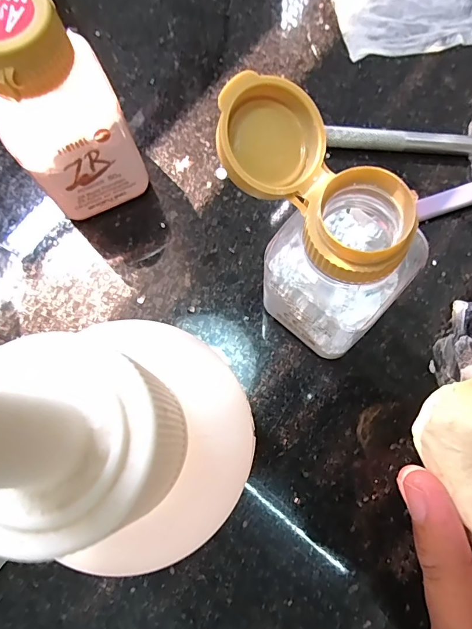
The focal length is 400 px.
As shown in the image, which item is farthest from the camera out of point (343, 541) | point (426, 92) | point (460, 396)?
point (426, 92)

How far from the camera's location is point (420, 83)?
199 mm

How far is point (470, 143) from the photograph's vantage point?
181 mm

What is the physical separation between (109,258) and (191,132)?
0.072m

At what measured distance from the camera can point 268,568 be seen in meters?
0.137

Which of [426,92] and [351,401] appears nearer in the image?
[351,401]

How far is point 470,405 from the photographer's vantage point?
103 millimetres

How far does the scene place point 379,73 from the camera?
204mm

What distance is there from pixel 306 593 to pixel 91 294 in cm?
14.5

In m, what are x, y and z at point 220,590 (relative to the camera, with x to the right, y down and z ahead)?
(-0.006, 0.100, 0.136)

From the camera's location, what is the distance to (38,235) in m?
0.186

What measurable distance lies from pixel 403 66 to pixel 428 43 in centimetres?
1.8

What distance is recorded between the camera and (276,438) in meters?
0.152

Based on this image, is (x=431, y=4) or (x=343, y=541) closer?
(x=343, y=541)

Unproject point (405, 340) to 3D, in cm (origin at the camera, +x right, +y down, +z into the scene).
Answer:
(7.0, 1.2, 16.2)

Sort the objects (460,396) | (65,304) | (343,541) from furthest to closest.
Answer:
1. (65,304)
2. (343,541)
3. (460,396)

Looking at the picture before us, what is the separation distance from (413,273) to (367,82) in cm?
12.8

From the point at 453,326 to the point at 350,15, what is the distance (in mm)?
166

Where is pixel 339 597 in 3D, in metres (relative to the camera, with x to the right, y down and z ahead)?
(0.038, 0.103, 0.133)

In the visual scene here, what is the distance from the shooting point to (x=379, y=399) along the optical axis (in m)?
0.155

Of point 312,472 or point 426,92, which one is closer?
point 312,472

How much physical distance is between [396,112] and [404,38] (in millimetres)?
43

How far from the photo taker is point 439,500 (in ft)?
0.346
